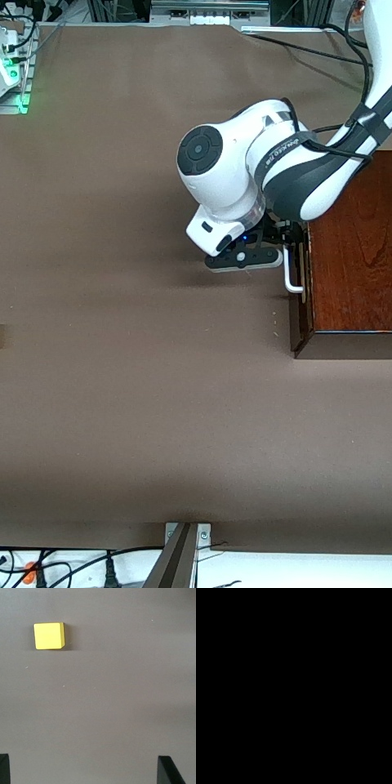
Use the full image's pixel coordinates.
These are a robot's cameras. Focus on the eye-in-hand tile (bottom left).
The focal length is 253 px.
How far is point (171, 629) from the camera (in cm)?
51.4
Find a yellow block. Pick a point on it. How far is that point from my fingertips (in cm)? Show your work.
Where the fingertips would meet: pixel (86, 762), depth ~ 16.4 cm
Yellow block: pixel (50, 635), depth ~ 47.8 cm
Forward = object depth - fingertip depth = 47.8 - 16.4 = 31.4 cm
Right of the fingertips ~ -8.8 cm
Down from the fingertips ~ -12.5 cm
Straight-line distance = sqrt(forward**2 + right**2 + down**2) = sqrt(31.4**2 + (-8.8)**2 + (-12.5)**2) = 34.9 cm
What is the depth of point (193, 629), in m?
0.51
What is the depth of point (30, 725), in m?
0.57
